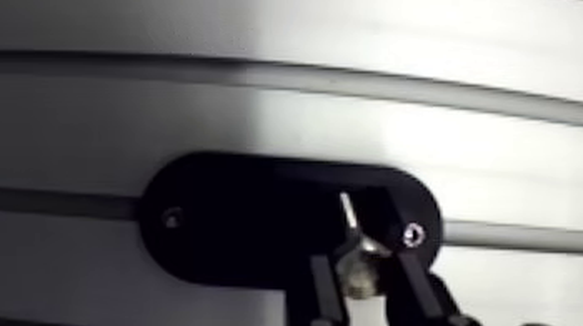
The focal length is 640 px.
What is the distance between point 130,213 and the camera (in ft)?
0.73

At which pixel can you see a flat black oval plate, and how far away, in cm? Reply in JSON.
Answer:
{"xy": [229, 218], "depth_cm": 21.0}

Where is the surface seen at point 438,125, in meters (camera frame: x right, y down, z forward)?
(0.053, -0.014, 0.224)

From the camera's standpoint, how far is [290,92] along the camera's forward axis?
0.22m

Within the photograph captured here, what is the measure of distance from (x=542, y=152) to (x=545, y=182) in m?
0.01

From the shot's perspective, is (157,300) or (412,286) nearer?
(412,286)

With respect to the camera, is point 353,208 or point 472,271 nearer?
point 353,208

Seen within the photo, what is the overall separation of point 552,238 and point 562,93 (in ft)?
0.19

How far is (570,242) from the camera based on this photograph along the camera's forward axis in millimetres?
240

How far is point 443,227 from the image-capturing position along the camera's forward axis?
0.22 meters

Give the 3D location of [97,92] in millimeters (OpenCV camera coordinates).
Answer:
(-67, -25, 214)

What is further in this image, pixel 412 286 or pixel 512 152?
pixel 512 152

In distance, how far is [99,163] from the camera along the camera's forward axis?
0.22m

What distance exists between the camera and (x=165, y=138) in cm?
21.7

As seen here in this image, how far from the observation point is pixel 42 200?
0.721ft

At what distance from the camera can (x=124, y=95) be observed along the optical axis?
21.5 cm

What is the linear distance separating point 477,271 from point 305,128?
0.275ft

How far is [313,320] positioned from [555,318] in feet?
0.46
